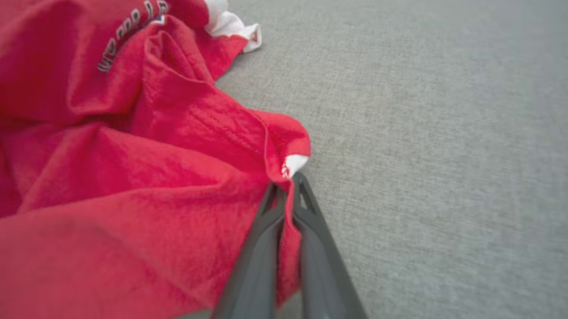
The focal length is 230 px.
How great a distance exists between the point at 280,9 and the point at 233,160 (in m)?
0.172

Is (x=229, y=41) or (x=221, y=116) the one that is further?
(x=229, y=41)

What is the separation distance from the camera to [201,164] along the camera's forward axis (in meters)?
0.105

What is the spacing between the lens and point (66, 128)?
0.397 feet

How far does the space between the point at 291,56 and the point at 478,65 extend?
131 mm

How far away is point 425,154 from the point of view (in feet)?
0.399

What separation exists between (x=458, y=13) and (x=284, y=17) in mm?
156

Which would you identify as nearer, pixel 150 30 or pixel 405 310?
pixel 405 310

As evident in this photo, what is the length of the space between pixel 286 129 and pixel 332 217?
4.5cm

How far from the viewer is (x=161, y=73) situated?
0.389 ft

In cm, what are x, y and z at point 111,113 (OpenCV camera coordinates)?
(-9.7, -2.6, 12.7)

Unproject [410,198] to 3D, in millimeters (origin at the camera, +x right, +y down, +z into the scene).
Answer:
(59, 18, 110)

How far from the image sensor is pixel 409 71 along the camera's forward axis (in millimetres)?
158

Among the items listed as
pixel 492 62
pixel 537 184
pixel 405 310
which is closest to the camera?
pixel 405 310

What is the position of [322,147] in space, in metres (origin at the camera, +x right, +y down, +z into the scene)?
(0.021, -0.006, 0.126)

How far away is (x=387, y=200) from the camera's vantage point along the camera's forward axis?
110 millimetres

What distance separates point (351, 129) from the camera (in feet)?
0.432

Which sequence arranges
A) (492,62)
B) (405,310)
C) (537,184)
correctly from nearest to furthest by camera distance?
(405,310) < (537,184) < (492,62)

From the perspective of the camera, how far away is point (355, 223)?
105mm

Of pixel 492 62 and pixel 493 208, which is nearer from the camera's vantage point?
pixel 493 208

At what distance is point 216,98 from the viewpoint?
0.121 meters

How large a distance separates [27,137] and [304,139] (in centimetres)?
14.7

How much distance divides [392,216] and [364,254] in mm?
22
